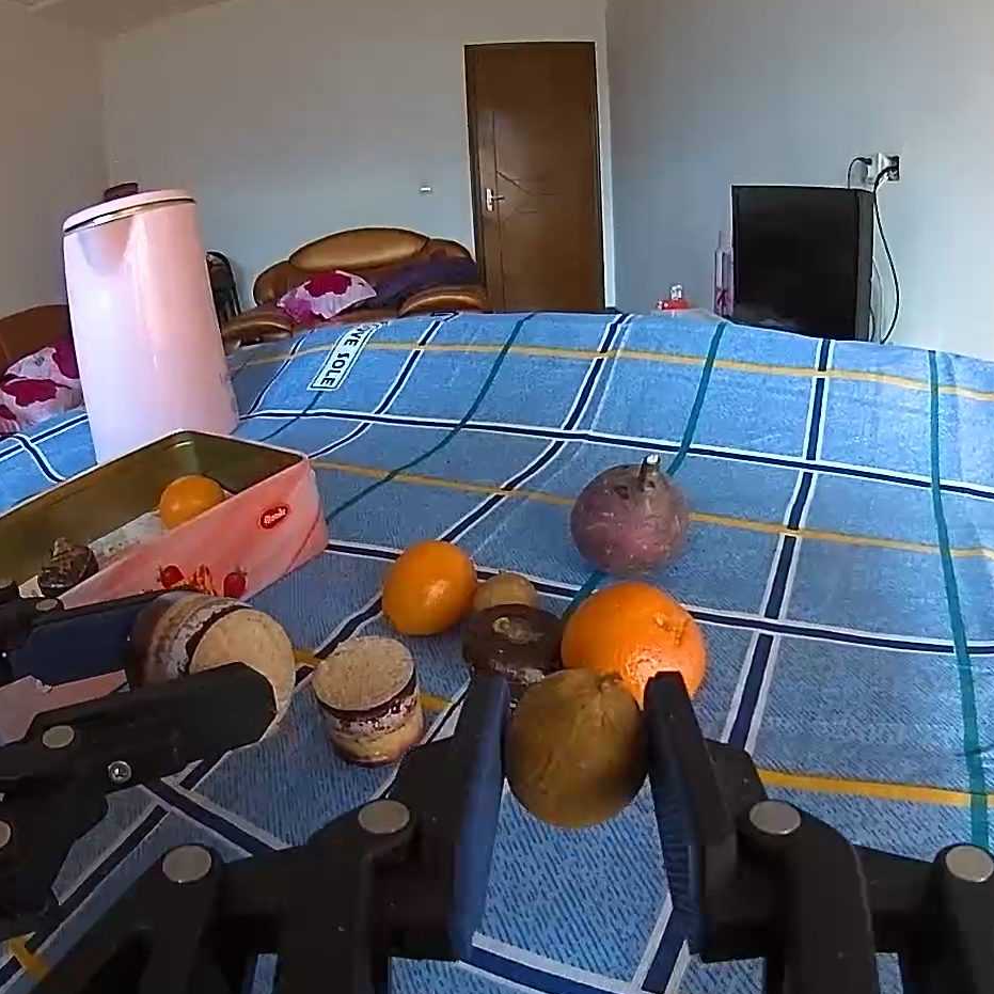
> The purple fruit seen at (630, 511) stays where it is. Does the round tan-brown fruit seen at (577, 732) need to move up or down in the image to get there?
up
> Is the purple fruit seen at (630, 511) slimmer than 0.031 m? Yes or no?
no
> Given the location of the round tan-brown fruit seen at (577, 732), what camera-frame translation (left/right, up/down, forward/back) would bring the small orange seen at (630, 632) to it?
0.017 m to the left / 0.001 m down / 0.093 m back
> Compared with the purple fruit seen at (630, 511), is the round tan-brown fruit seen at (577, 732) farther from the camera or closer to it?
closer
